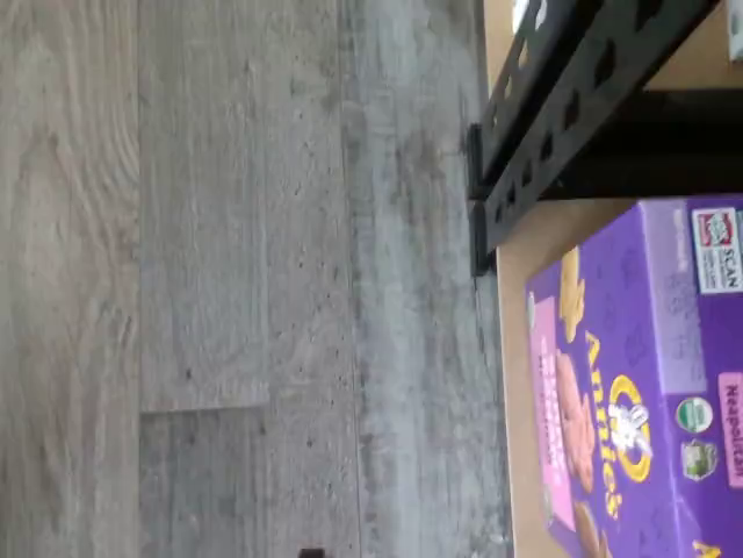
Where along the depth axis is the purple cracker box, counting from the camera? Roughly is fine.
The z-distance from the camera to the purple cracker box is 22 cm.
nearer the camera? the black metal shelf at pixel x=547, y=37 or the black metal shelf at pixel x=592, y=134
Of the black metal shelf at pixel x=547, y=37 and the black metal shelf at pixel x=592, y=134, nearest the camera position is the black metal shelf at pixel x=592, y=134.
